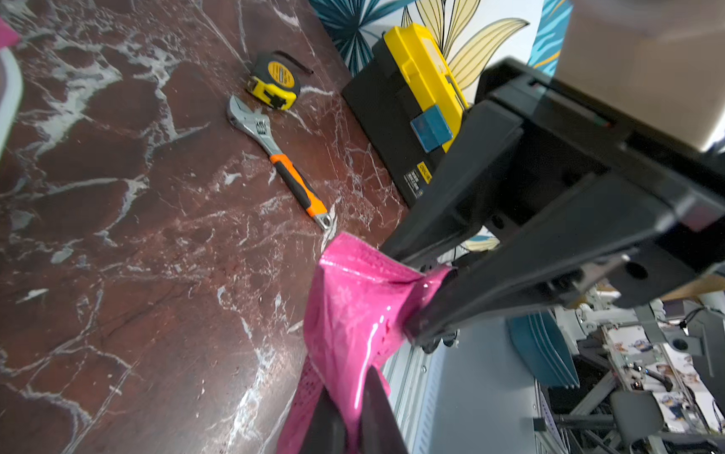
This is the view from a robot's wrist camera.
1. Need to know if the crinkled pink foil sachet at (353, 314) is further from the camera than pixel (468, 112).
No
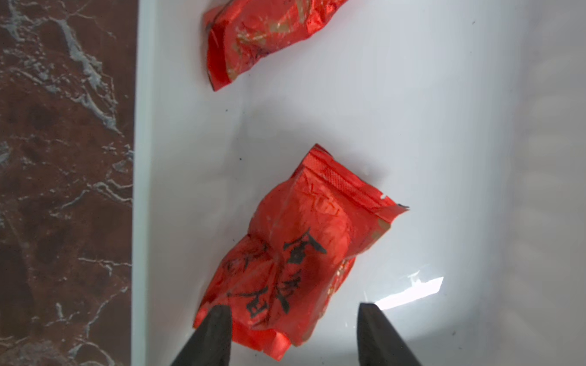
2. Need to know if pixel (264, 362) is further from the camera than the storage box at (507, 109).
Yes
